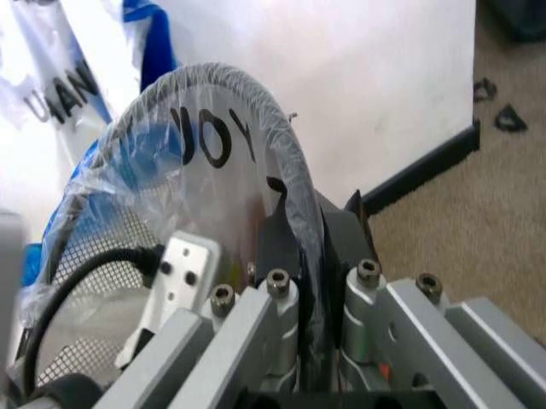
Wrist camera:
What is the distance between the camera and the spot at (528, 132)?
A) 0.270 metres
B) 0.069 metres
C) 0.533 metres
D) 0.137 metres

C) 0.533 metres

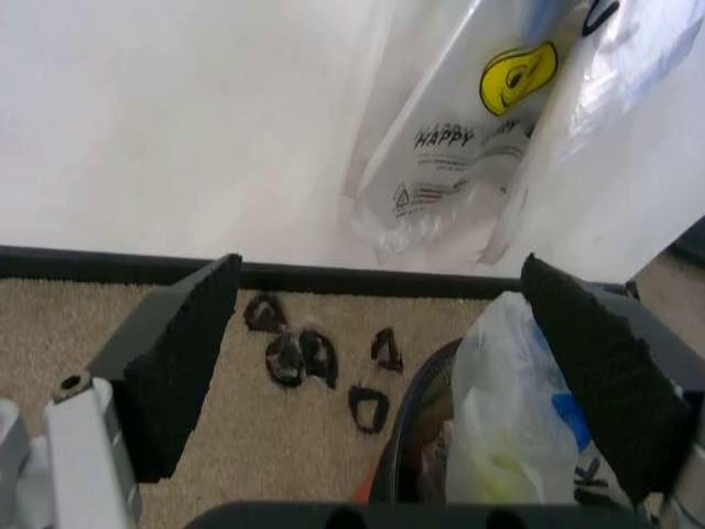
What is the distance between the camera and the spot at (106, 181)?
A) 0.748 metres
B) 1.322 metres
C) 0.424 metres

C) 0.424 metres

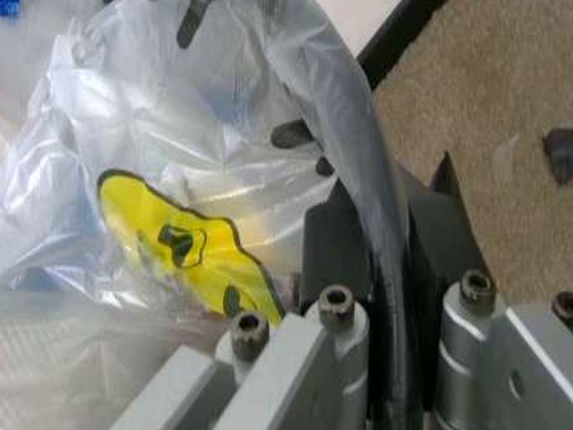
What is the distance between the camera and the spot at (394, 375)?
A) 0.095 metres
B) 0.067 metres
C) 0.136 metres
D) 0.193 metres

A) 0.095 metres

